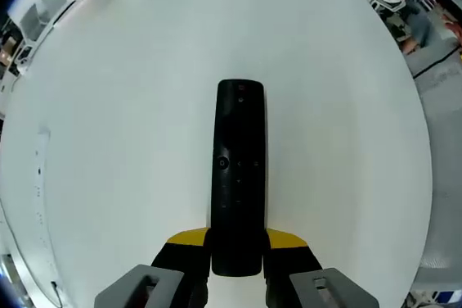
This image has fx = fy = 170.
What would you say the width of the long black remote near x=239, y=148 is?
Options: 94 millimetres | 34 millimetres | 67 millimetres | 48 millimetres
34 millimetres
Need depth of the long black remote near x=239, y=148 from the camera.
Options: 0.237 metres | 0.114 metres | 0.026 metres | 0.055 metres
0.114 metres
